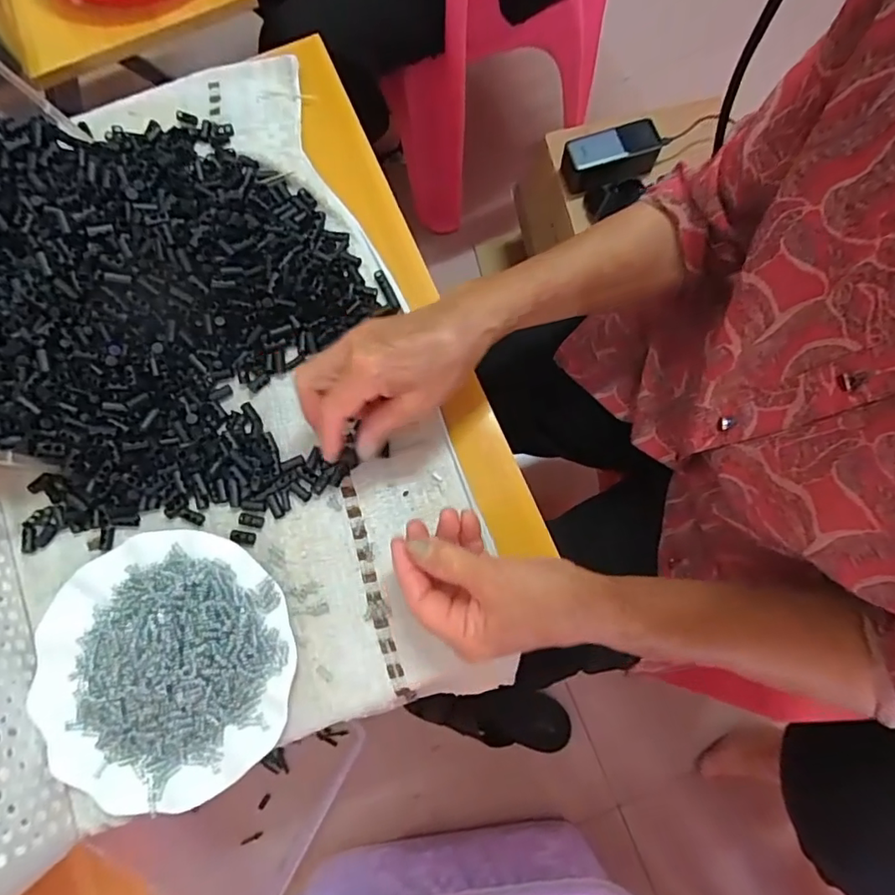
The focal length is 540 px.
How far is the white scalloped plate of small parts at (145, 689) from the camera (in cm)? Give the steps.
Endpoints: (161, 531), (161, 814)
True span ≈ 20.0 cm
Span in the image = 814 − 531 = 283 px
Depth = focal length × true span / span in the image = 540 × 20.0 / 283 = 38.2 cm
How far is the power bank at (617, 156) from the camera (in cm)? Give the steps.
Endpoints: (560, 171), (663, 141)
True span ≈ 15.5 cm
Span in the image = √((663 − 560)² + (171 − 141)²) = 107 px
Depth = focal length × true span / span in the image = 540 × 15.5 / 107 = 78.2 cm
